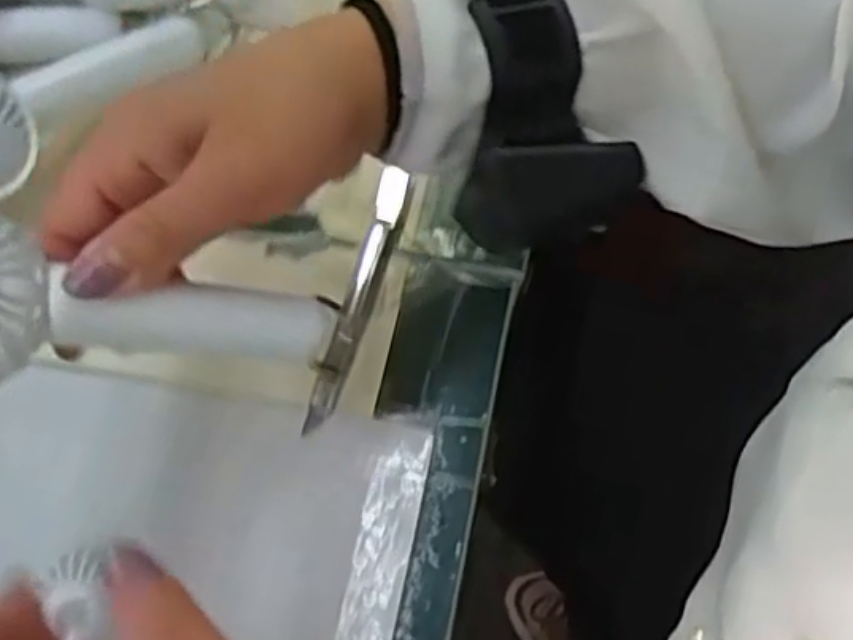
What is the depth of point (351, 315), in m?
0.418
